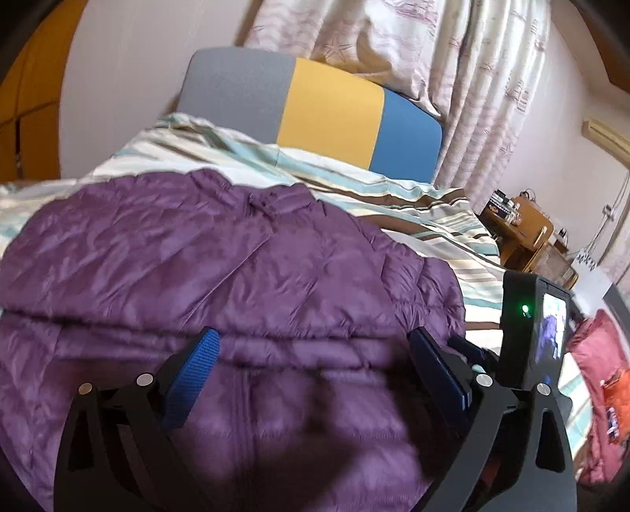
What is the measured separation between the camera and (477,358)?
0.188m

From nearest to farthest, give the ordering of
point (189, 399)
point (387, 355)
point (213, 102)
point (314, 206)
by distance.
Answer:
point (189, 399) → point (387, 355) → point (314, 206) → point (213, 102)

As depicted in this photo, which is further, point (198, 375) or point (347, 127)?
point (347, 127)

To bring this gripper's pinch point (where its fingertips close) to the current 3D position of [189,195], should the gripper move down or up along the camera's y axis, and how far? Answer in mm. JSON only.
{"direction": "up", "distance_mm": 112}

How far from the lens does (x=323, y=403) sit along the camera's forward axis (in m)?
0.129

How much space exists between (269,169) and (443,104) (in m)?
0.932

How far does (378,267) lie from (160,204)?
0.256m

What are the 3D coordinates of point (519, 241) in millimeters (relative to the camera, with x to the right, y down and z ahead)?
(1243, -129, 1092)

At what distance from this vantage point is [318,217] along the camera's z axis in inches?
12.26

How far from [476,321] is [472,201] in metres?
1.308

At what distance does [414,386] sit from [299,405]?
9.0 cm

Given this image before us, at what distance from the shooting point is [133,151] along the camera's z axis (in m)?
0.398

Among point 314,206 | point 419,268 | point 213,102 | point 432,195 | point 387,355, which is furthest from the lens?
point 432,195

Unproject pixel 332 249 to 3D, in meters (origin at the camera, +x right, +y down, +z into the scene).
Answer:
(0.014, -0.012, 0.213)

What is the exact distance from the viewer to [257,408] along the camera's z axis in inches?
4.66

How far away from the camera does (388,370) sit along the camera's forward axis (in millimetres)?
161

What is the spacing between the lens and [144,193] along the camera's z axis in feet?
0.721

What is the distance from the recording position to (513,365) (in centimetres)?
9.9

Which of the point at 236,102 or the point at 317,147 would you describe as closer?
the point at 236,102

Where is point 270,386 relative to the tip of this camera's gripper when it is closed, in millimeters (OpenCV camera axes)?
(-28, 42, 4)

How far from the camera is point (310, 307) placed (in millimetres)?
163

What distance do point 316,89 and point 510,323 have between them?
0.893 metres

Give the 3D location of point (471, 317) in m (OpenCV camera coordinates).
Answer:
(0.230, 0.082, 0.301)

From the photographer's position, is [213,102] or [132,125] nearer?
[213,102]

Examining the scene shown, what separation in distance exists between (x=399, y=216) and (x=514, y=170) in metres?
1.770

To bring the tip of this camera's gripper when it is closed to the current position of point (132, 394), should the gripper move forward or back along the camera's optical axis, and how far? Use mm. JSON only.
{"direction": "back", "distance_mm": 77}

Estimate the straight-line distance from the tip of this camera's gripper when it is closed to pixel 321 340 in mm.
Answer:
31
